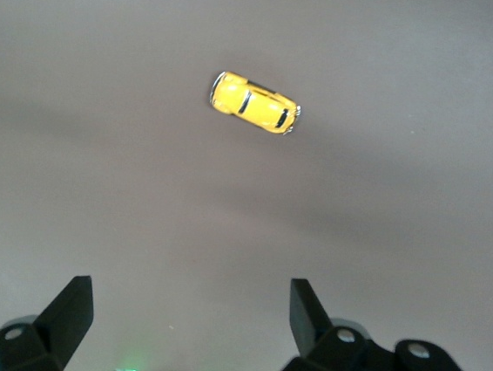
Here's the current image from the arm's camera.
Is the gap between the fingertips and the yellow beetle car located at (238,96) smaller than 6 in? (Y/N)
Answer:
N
